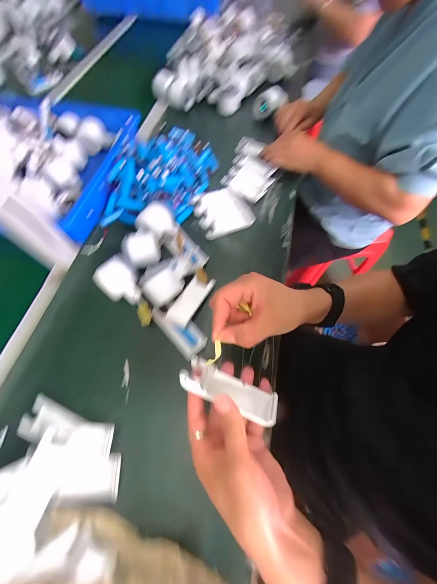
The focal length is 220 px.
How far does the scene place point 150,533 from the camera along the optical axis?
265 mm

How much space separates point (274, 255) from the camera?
45.6cm

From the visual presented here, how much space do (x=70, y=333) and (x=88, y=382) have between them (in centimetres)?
9.0

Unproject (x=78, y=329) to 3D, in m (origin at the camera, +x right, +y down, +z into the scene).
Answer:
(-0.241, 0.065, 0.383)

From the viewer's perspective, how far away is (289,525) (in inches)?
7.66

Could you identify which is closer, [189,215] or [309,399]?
[309,399]

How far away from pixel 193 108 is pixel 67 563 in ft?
3.205

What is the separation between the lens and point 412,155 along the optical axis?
38.8 centimetres

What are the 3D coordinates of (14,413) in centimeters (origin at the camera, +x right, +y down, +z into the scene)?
(-29.8, 17.7, 32.4)

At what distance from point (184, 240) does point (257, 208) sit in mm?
185

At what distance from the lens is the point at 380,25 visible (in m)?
0.472

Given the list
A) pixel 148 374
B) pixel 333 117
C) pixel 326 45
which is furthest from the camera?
pixel 326 45

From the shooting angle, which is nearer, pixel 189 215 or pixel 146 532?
pixel 146 532

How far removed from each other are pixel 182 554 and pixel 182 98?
3.211ft

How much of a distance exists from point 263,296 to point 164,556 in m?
0.324

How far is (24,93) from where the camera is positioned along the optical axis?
2.480ft

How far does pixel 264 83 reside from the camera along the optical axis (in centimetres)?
73.4

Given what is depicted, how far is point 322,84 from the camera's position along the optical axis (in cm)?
106.1

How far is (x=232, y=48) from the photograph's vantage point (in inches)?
26.96

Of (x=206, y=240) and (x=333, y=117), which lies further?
(x=333, y=117)

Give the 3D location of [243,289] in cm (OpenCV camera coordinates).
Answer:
(2.6, -0.2, 23.7)

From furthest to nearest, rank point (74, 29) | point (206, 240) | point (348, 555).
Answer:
point (74, 29) → point (206, 240) → point (348, 555)

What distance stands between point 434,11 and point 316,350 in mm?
581
